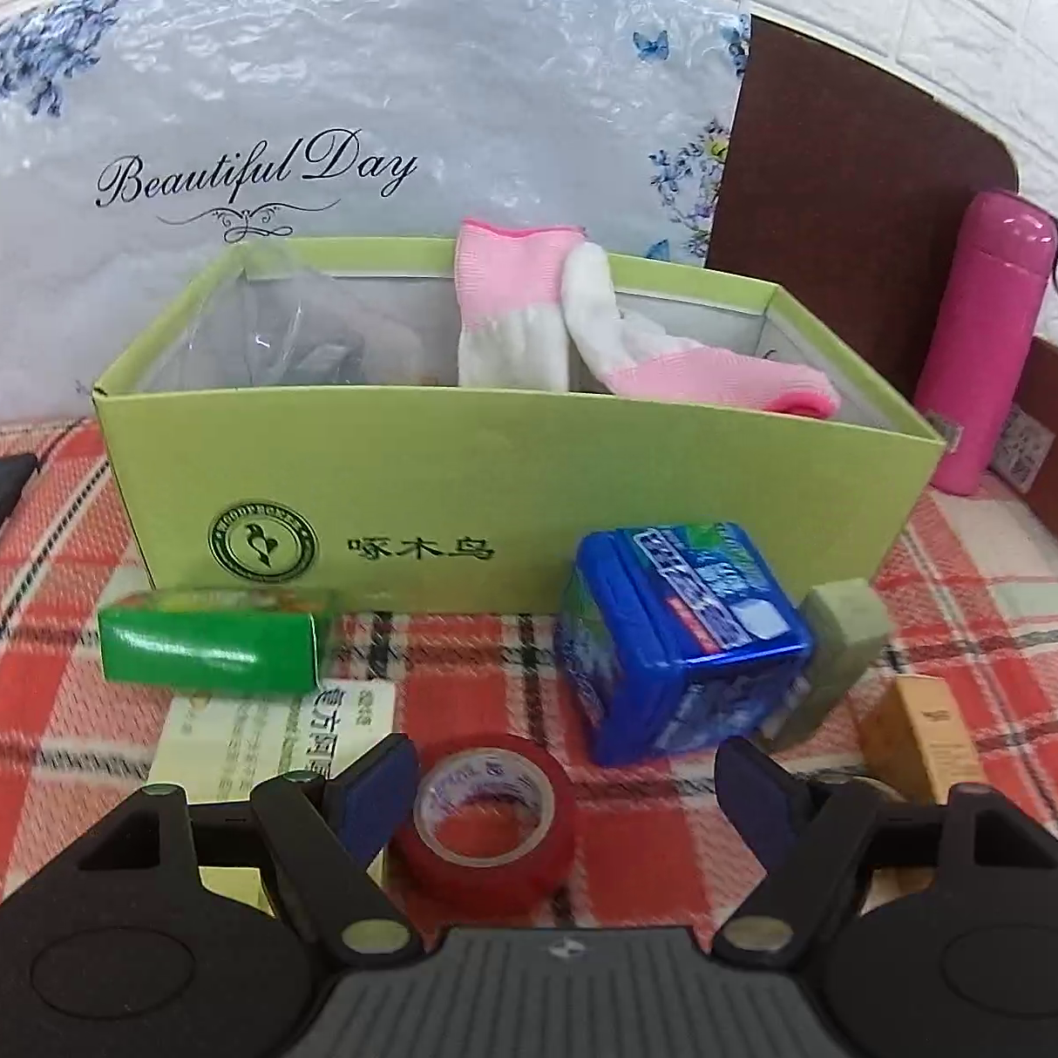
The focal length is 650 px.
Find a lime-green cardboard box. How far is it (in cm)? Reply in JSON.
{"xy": [392, 498], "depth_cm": 18.3}
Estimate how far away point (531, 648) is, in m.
0.220
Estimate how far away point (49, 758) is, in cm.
15.0
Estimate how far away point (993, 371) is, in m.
0.313
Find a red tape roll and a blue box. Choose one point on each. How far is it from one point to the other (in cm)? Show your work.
Red tape roll: pixel (513, 769), depth ≈ 16.9 cm
Blue box: pixel (678, 639), depth ≈ 16.3 cm
Difference in the image plane ≈ 5.5 cm
Depth difference = 16.9 − 16.3 = 0.6 cm
Straight-line distance = √(difference in the image plane² + depth difference²) = √(5.5² + 0.6²) = 5.5 cm
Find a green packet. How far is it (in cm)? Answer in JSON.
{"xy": [242, 643], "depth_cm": 14.9}
